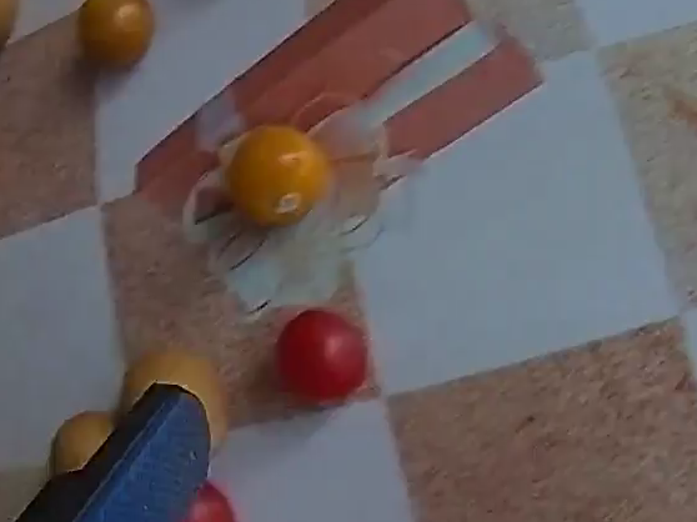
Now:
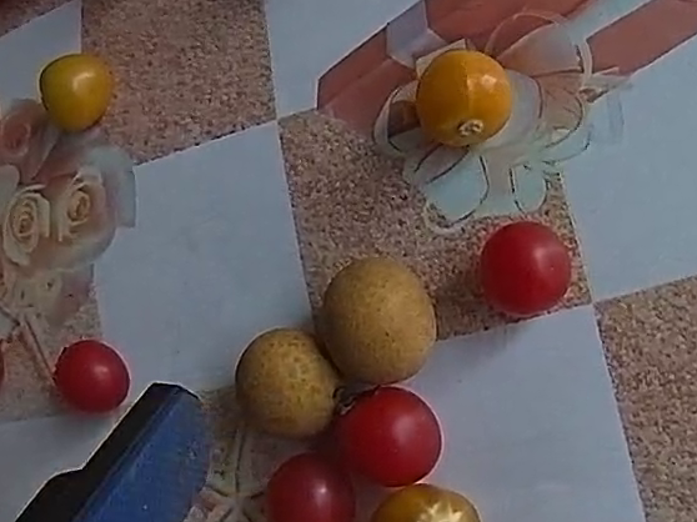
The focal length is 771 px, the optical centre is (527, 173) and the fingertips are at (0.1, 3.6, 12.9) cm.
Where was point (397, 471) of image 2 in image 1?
out of view
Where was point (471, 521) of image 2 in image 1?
out of view
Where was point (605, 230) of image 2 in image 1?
[397, 321]
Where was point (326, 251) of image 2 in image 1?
[140, 335]
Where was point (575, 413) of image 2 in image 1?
[367, 507]
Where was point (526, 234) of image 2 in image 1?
[320, 323]
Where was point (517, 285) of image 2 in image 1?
[309, 376]
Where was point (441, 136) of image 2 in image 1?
[255, 217]
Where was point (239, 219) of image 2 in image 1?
[66, 301]
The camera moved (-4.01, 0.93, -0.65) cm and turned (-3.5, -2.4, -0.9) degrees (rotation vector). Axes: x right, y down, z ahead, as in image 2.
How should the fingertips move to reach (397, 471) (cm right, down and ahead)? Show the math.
Match in image 1: out of view, so can't triangulate
Depth by eye ≈ 15.4 cm
Right of the camera ≈ -2.8 cm
Down from the camera ≈ 6.3 cm
Offset = (right, down, depth) - fingertips = (-2.8, 6.3, 15.4) - (0.1, 3.6, 12.9) = (-2.9, 2.7, 2.5) cm
Between the fingers? no
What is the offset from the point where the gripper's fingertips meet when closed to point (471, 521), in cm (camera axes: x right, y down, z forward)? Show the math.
Match in image 1: out of view, so can't triangulate
Depth by eye ≈ 15.4 cm
Right of the camera ≈ -1.2 cm
Down from the camera ≈ 7.5 cm
Offset = (right, down, depth) - fingertips = (-1.2, 7.5, 15.4) - (0.1, 3.6, 12.9) = (-1.3, 3.9, 2.5) cm
Between the fingers? no
